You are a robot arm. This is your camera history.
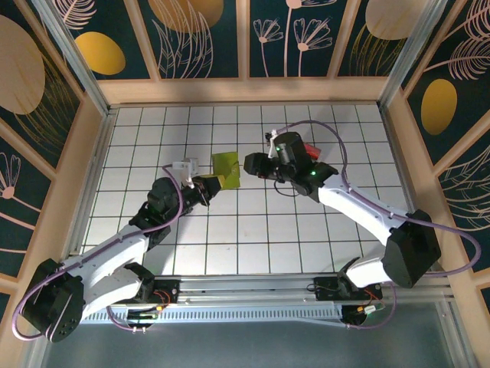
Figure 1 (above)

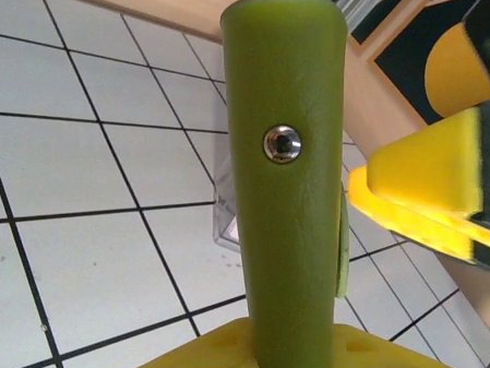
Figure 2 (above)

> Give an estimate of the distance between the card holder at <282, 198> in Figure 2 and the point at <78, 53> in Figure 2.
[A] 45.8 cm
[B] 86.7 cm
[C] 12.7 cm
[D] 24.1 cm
A
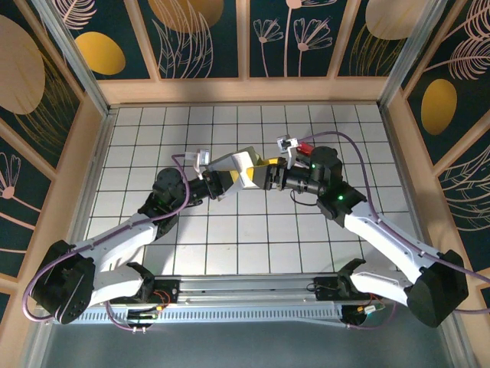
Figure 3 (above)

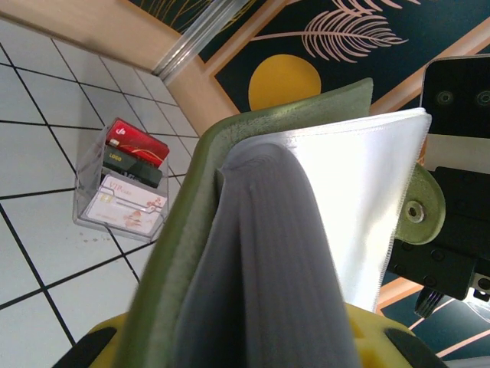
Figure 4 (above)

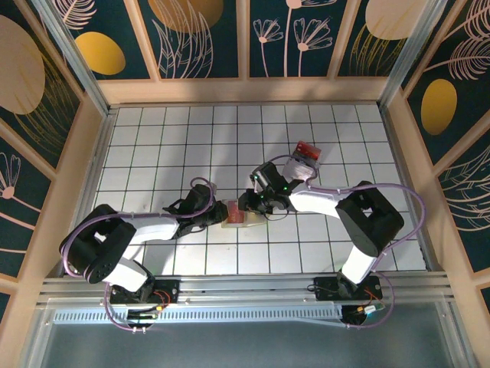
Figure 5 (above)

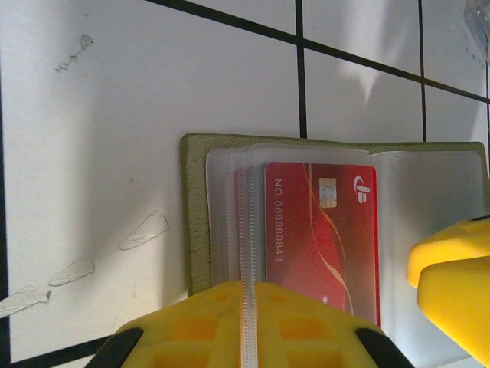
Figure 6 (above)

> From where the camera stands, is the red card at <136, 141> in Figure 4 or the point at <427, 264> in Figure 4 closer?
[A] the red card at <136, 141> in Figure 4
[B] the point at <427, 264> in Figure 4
B
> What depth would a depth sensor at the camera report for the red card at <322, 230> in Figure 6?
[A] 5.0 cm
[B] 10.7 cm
B
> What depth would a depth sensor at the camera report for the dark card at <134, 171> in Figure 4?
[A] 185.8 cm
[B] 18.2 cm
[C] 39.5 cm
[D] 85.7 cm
C
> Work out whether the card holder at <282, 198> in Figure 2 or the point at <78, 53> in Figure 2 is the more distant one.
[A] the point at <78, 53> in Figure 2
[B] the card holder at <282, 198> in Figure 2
A
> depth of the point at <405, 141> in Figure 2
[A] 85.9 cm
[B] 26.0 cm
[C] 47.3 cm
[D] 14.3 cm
D
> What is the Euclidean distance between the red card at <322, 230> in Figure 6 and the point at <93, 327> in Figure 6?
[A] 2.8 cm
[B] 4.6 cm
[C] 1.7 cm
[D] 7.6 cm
D
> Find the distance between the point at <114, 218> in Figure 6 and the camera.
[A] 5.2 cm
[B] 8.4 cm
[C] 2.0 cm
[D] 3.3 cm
B
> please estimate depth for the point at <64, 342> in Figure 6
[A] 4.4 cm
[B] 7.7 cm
B
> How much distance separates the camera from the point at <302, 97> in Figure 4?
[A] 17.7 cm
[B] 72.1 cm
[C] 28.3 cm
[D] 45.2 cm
B
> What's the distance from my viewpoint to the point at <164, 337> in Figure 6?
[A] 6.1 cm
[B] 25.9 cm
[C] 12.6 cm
A
